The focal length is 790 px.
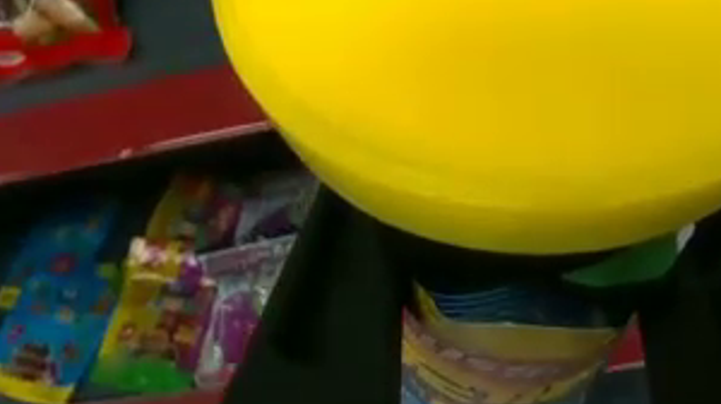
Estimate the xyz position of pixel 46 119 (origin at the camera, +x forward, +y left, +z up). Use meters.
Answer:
(0.451, 0.169, 0.046)

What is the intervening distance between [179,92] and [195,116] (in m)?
0.015

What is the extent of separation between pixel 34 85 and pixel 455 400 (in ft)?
1.311

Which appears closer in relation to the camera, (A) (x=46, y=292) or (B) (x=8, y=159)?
(B) (x=8, y=159)

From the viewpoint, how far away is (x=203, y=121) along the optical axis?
0.426 meters

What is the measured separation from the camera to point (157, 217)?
90.9 cm

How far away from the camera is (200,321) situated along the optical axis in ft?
2.700

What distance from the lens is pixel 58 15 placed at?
17.36 inches

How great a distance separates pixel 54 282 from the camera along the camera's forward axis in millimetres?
906

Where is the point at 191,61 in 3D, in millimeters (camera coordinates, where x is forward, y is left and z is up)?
(422, 86, 74)

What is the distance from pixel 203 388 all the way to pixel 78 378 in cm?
13.9

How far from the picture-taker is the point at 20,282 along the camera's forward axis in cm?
92.4

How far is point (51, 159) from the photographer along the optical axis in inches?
18.20

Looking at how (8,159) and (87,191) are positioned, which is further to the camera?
(87,191)

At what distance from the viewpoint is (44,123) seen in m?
0.453

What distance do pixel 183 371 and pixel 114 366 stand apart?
0.251ft

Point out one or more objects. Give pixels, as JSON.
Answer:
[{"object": "chip can", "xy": [513, 359]}]
